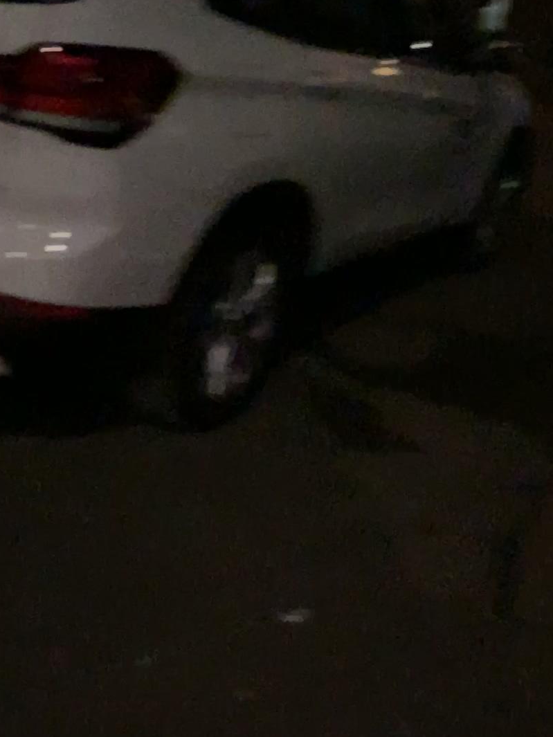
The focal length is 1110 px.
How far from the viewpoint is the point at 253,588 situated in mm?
2485

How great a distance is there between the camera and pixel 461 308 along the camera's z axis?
468cm

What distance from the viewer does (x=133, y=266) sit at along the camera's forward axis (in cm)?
259

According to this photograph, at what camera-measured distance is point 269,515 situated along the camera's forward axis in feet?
9.21

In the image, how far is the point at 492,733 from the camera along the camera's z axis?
2162 millimetres

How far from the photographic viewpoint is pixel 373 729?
211 cm

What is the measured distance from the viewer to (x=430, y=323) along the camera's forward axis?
4420mm

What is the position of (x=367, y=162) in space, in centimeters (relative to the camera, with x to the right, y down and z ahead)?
(28, -63, 342)

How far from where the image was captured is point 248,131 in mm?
2797

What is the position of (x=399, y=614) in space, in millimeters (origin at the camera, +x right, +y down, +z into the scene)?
(276, 554, 2492)

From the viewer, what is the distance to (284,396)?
353 centimetres

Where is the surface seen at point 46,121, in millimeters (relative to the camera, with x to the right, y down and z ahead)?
(-512, -549, 2502)

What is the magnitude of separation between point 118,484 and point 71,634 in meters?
0.64

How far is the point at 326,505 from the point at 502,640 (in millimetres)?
633
